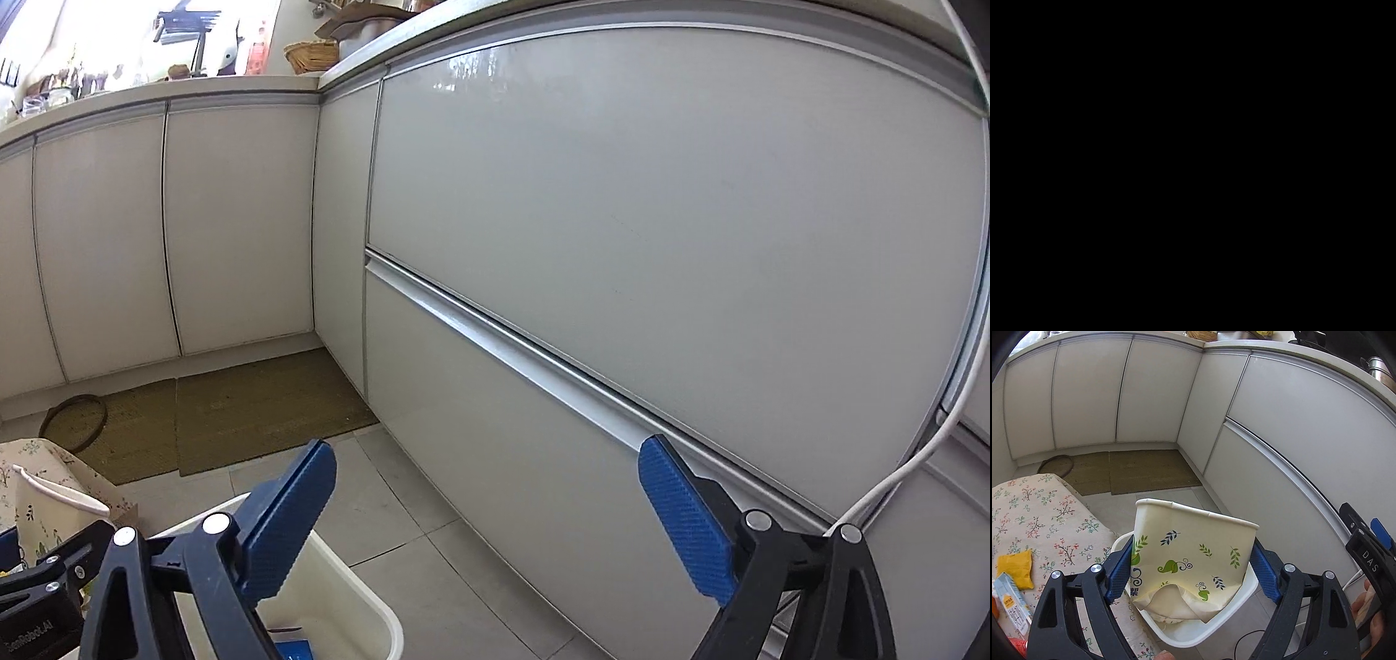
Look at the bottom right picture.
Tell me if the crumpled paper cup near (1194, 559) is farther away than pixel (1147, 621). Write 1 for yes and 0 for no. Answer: 0
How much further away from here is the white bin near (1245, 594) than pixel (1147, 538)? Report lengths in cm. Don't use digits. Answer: sixteen centimetres
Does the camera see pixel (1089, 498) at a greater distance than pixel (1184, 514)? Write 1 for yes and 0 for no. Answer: 1
